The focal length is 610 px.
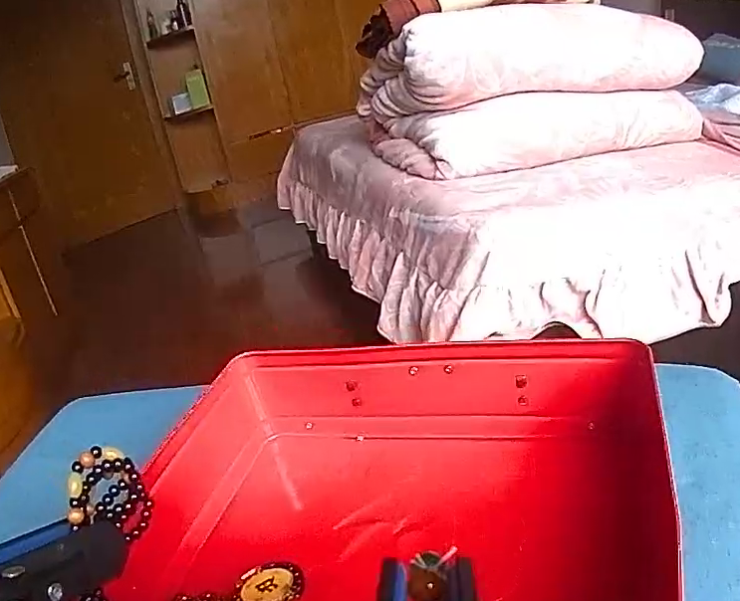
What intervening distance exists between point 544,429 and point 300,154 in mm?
1907

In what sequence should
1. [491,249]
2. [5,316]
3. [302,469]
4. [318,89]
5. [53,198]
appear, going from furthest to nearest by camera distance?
[53,198] → [318,89] → [5,316] → [491,249] → [302,469]

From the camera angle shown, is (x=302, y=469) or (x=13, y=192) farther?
(x=13, y=192)

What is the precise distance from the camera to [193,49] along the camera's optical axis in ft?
10.310

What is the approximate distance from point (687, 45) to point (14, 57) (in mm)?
3634

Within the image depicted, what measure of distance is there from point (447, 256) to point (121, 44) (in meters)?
3.248

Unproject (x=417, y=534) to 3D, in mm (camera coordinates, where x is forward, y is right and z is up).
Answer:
(294, 24, -118)

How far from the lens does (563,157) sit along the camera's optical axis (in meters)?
1.094

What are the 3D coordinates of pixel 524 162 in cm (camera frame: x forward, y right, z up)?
(107.9, 27.4, 25.9)

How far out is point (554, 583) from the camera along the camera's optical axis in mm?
245

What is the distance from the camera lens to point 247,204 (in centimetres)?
338.3

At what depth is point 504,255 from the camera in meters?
0.877

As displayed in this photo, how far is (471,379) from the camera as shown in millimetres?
336

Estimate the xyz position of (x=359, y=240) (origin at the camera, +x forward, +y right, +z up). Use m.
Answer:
(1.387, -0.026, 0.137)

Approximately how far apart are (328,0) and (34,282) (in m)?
2.094

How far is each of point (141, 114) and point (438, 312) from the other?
3.185 m

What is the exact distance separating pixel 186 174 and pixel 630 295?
3.038 metres

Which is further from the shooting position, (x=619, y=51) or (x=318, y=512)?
(x=619, y=51)

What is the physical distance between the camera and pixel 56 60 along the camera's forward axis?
3215 millimetres

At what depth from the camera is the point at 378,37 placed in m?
1.176

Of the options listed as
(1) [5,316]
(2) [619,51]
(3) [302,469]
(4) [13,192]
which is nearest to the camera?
(3) [302,469]

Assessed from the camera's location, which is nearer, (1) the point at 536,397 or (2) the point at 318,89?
(1) the point at 536,397

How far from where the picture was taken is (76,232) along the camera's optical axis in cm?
362.2
